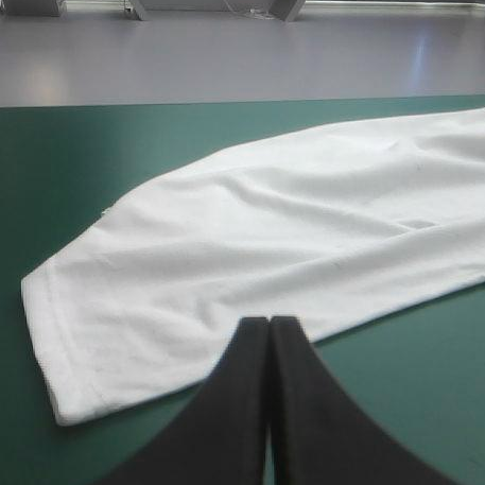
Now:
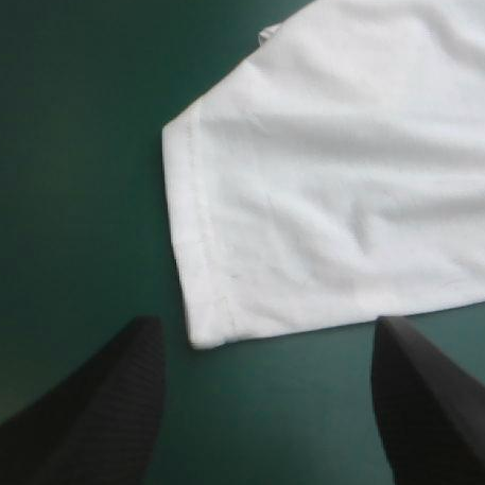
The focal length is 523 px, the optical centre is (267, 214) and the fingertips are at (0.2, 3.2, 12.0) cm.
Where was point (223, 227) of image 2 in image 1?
[85, 339]
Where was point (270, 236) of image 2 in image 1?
[128, 336]
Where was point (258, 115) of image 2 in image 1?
[105, 254]
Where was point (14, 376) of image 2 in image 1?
out of view
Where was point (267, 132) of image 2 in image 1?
[116, 266]
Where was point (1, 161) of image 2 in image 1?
out of view
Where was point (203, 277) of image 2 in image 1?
[67, 373]
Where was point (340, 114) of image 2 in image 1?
[173, 242]
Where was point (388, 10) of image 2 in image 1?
[197, 182]
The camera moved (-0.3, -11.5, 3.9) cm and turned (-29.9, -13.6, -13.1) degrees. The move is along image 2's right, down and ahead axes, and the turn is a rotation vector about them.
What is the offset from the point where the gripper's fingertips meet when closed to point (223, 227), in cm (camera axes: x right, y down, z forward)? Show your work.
Same point in image 1: (85, 339)
Lens distortion: small
Corrected for the turn = (85, 339) rotated by (29.9, 13.6, 13.1) degrees = (223, 31)
Disparity in y = 31 - 227 = -196 px
Pixels from centre = 31 - 214 = -183 px
Depth = (focal length · move down - pixels from centre · move ahead) / disparity = (523 · (-11.5) - (-183) · 3.9) / (-196) = (-6014.5 - (-713.7)) / (-196) = -5300.8 / (-196) = 27.0 cm
Right of the camera = (x - centre x) · depth / focal length = (223 - 267) · 27.0 / 523 = -2.3 cm
Down from the camera = (y - centre y) · depth / focal length = (227 - 214) · 27.0 / 523 = 0.7 cm
From the fingertips = (right, down, depth) - fingertips = (-2.3, 0.7, 27.0) - (0.2, 3.2, 12.0) = (-2.5, -2.5, 15.0) cm
Is that point where the fingertips would close? no
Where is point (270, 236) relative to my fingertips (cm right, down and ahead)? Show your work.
Same point in image 1: (128, 336)
Lens distortion: small
Corrected for the turn = (128, 336) rotated by (29.9, 13.6, 13.1) degrees = (263, 37)
Disparity in y = 37 - 236 = -199 px
Pixels from centre = 37 - 214 = -177 px
Depth = (focal length · move down - pixels from centre · move ahead) / disparity = (523 · (-11.5) - (-177) · 3.9) / (-199) = (-6014.5 - (-690.3)) / (-199) = -5324.2 / (-199) = 26.8 cm
Right of the camera = (x - centre x) · depth / focal length = (270 - 267) · 26.8 / 523 = 0.2 cm
Down from the camera = (y - centre y) · depth / focal length = (236 - 214) · 26.8 / 523 = 1.1 cm
From the fingertips = (right, down, depth) - fingertips = (0.2, 1.1, 26.8) - (0.2, 3.2, 12.0) = (0.0, -2.1, 14.8) cm
Is that point where the fingertips would close? no
